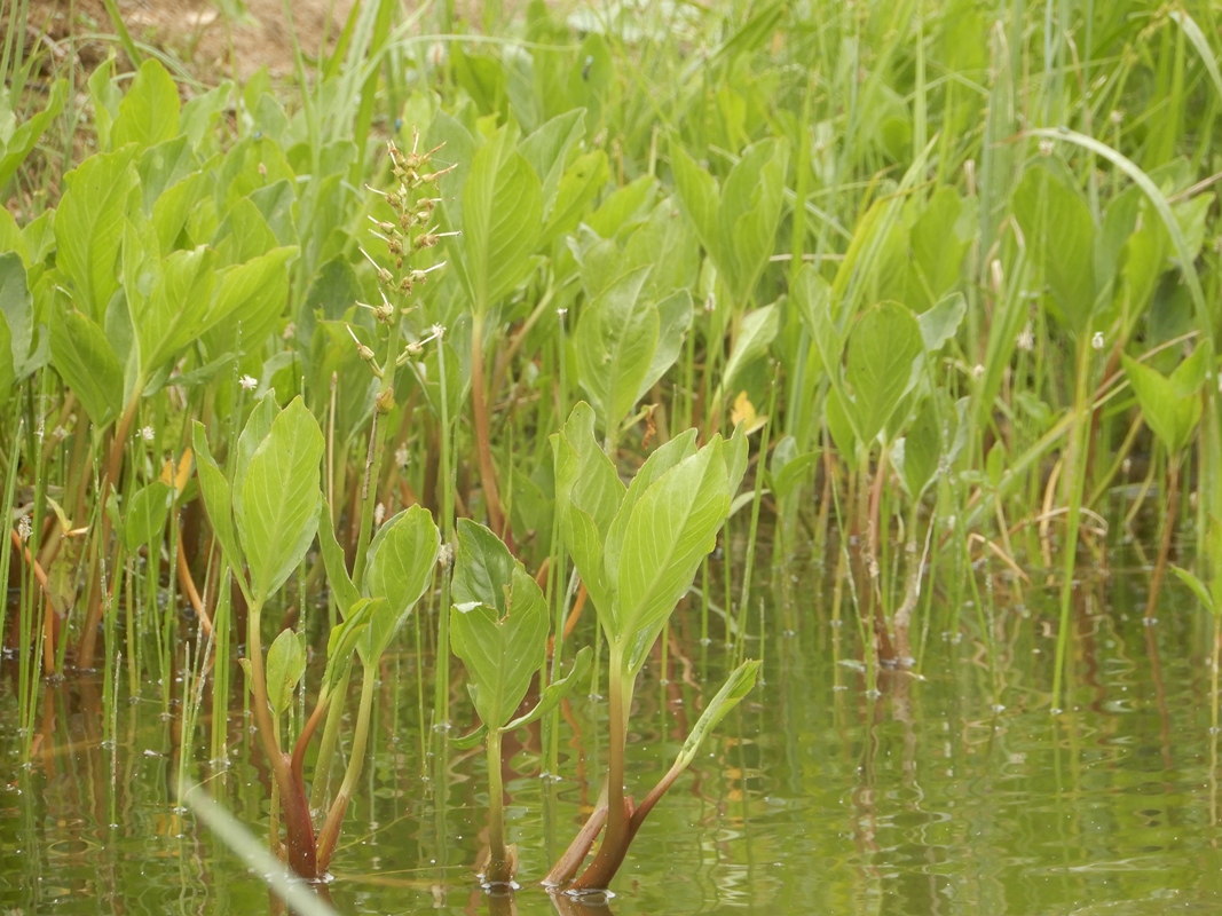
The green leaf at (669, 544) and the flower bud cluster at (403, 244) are 13.1 cm apart.
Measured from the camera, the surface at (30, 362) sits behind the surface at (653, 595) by 22.4 cm.
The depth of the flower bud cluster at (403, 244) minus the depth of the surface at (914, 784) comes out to -10.3 cm.
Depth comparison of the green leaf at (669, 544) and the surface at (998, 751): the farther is the surface at (998, 751).
